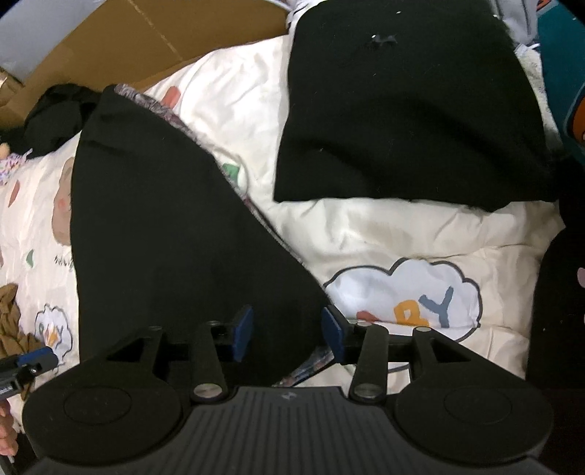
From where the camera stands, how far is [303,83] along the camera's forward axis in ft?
0.78

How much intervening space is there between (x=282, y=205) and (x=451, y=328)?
186 mm

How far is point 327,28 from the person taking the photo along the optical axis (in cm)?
22.1

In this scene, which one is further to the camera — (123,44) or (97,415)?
(123,44)

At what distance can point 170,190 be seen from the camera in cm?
28.4

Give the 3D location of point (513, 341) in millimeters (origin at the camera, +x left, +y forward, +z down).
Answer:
(-197, 171, 82)

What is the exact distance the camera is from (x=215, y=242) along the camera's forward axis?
0.813ft

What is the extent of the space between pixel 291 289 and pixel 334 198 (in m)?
0.09

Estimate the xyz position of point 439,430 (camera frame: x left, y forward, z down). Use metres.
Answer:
(-0.030, 0.040, 0.037)

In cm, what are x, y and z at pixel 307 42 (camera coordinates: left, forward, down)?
(-1.9, 23.6, -22.4)

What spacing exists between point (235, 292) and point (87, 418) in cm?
19.9

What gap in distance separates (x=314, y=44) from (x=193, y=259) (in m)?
0.26

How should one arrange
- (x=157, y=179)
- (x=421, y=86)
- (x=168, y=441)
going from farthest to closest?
(x=157, y=179) → (x=421, y=86) → (x=168, y=441)

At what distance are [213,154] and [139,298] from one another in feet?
0.61

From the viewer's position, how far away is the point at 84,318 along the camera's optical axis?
0.29 m

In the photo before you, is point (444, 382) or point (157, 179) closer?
point (444, 382)

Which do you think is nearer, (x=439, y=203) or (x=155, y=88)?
(x=439, y=203)

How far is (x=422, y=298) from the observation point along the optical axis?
7.81 inches

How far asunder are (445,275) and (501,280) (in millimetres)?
66

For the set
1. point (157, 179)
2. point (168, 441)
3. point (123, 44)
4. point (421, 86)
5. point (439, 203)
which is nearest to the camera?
point (168, 441)

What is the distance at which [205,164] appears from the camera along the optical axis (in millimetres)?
269

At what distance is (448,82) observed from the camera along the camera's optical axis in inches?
6.32

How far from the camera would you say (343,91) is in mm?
205
